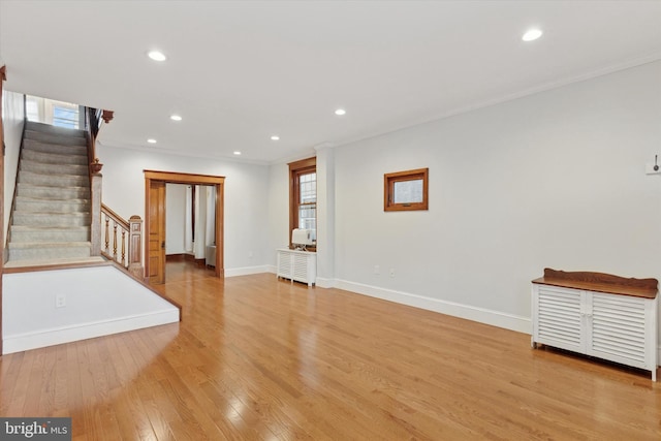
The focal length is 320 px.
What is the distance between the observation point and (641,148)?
9.50 feet

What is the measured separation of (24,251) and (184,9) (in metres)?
3.62

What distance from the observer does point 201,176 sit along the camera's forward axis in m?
6.89

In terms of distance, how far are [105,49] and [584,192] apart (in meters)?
4.53

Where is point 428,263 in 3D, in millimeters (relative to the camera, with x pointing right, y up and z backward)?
(1366, -607, -4531)

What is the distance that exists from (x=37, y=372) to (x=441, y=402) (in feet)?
10.5

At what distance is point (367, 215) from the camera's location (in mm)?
5449

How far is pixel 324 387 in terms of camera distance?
243 cm

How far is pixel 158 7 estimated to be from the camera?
2133mm

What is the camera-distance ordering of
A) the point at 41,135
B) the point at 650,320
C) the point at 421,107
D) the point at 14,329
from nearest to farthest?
the point at 650,320, the point at 14,329, the point at 421,107, the point at 41,135

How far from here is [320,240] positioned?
240 inches

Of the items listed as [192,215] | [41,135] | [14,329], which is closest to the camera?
[14,329]

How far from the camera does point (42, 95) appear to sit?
3.65m

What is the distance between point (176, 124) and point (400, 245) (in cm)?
379

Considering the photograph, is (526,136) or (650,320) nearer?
(650,320)

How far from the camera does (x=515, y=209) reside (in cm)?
367

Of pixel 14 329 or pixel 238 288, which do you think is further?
pixel 238 288

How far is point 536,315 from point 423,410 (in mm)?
1794

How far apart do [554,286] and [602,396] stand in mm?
1023

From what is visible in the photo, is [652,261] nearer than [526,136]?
Yes

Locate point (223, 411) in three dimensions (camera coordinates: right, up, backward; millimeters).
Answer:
(-698, -1248, -2115)

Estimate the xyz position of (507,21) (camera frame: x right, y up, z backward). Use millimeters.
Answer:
(1252, 1409, -2289)

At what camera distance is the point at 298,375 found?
8.59ft
